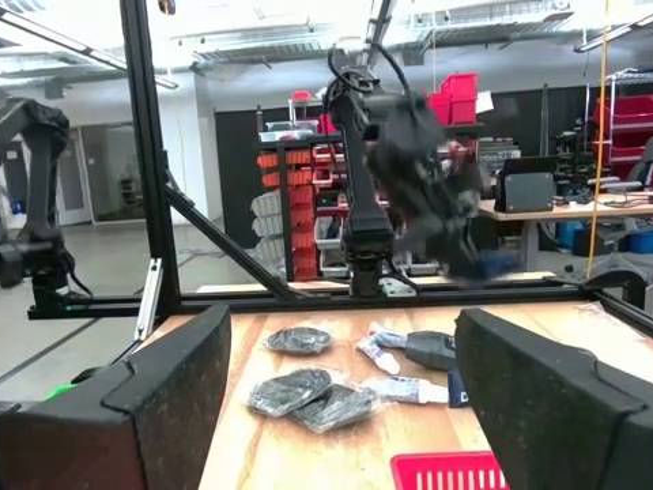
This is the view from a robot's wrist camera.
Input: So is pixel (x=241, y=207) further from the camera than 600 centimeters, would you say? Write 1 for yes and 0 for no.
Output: 0
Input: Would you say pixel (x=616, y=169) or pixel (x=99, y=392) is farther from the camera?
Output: Pixel (x=616, y=169).
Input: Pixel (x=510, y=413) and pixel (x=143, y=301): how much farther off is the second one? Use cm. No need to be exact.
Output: About 62 centimeters.
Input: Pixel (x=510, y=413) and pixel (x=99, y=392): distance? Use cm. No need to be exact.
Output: About 7 centimeters.
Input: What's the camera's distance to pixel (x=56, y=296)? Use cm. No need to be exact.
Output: About 77 centimeters.
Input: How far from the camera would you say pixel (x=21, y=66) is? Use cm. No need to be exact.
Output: About 473 centimeters.
